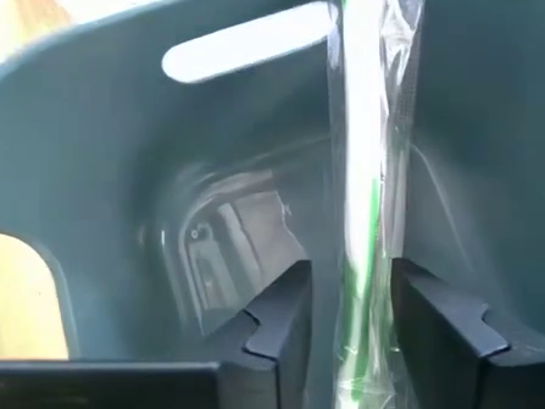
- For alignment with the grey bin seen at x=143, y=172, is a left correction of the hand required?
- yes
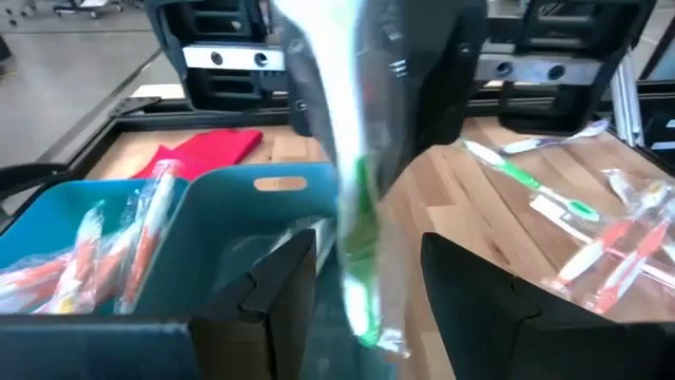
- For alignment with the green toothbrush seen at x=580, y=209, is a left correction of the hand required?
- no
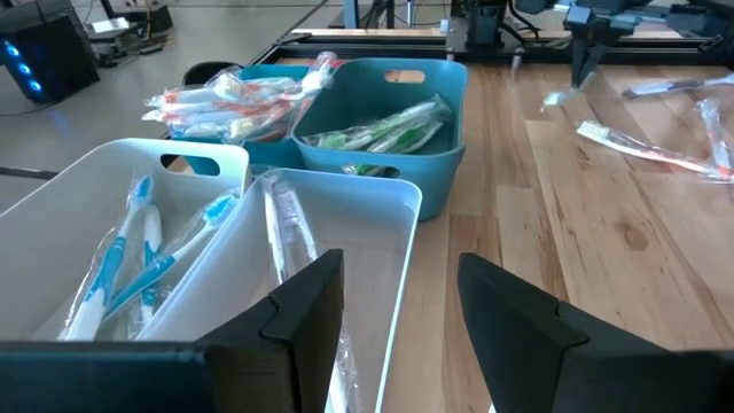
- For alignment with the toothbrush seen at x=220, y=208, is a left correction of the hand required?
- yes
